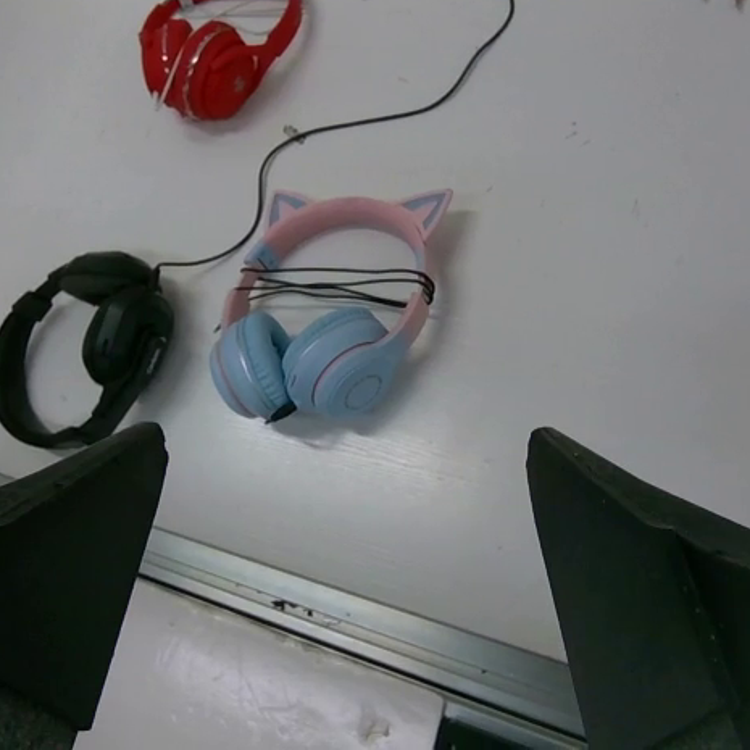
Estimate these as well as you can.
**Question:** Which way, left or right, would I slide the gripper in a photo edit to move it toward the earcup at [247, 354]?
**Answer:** left

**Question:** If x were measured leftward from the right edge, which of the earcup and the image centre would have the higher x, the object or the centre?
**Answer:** the object

